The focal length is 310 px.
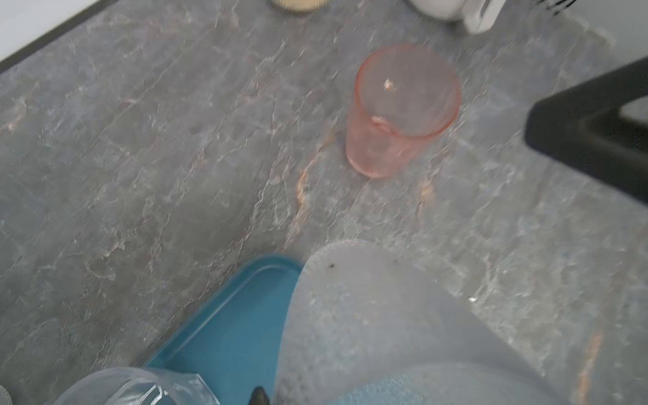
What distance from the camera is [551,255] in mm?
294

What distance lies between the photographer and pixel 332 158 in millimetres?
297

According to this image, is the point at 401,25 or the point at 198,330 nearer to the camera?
the point at 198,330

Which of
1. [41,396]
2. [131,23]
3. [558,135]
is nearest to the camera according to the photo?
[558,135]

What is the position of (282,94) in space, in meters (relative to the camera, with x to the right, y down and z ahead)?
(-0.044, -0.100, 0.312)

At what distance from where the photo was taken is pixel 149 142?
275 millimetres

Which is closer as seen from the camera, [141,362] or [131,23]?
[141,362]

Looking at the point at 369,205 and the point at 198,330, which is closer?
the point at 198,330

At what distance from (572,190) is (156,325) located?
38.0 cm

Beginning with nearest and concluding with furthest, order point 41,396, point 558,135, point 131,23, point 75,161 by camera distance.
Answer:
point 558,135, point 41,396, point 75,161, point 131,23

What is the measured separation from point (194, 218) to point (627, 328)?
363mm

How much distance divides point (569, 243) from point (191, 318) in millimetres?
324

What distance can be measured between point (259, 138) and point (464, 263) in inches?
8.22

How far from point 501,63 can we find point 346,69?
0.526 feet

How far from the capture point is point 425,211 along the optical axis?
11.46 inches

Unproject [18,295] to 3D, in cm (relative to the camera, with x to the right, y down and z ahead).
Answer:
(-25.2, 7.1, 21.4)

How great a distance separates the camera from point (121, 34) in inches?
12.26

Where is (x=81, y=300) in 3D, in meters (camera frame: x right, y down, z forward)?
(-0.199, 0.075, 0.221)

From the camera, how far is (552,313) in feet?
0.907

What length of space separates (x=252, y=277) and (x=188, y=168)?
11.3cm

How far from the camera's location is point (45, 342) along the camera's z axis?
0.207m

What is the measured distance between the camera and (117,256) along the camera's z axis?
237 mm

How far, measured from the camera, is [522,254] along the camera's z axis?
0.290 m
